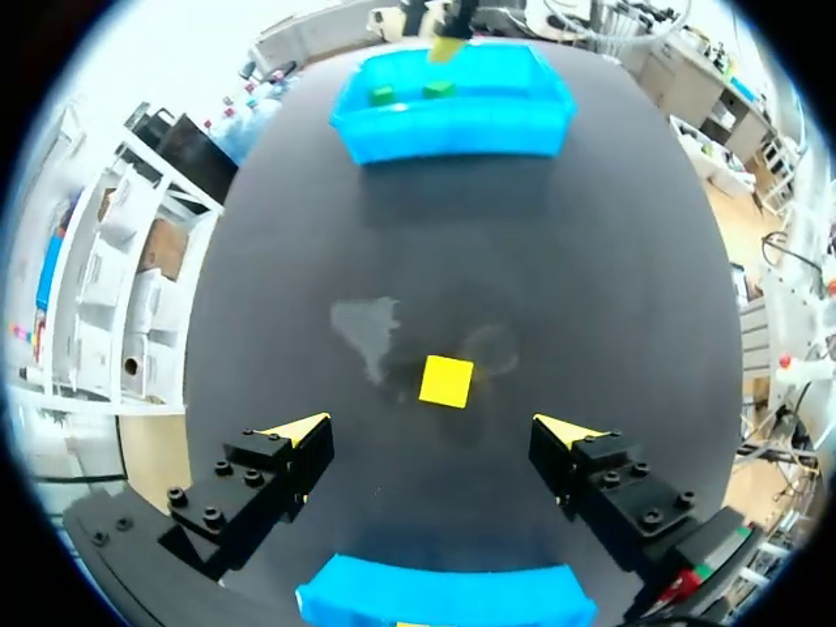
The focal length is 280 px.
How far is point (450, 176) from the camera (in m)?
0.245
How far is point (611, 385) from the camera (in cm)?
18.5
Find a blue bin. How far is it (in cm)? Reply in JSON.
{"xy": [512, 105], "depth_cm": 17.4}
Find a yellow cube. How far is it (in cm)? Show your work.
Position in the image: (446, 384)
Edge pixels: (441, 403), (450, 358)
Span in pixels = sqrt((450 - 441)^2 + (403 - 358)^2) = 46 px
Physical span: about 3.0 cm
Distance from the camera = focal length * physical span / span in pixels = 280 * 3.0 / 46 = 18.3 cm
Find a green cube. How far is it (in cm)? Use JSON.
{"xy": [439, 88], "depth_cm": 23.5}
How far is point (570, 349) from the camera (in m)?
0.196
